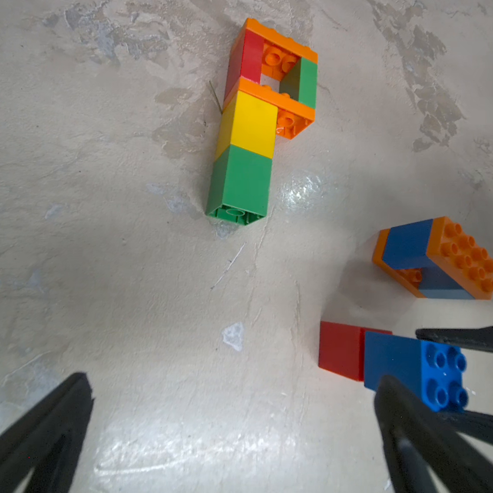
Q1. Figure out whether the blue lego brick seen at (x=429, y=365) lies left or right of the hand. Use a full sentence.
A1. The blue lego brick seen at (x=429, y=365) lies to the gripper's right.

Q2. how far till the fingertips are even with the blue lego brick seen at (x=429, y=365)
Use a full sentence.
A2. The remaining forward travel before the fingers are even with the blue lego brick seen at (x=429, y=365) is 0.047m.

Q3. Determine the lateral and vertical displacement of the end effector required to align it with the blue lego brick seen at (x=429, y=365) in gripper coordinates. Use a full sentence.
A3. To center the blue lego brick seen at (x=429, y=365) on the tool axis, the gripper moves 0.106m right and 0.048m down.

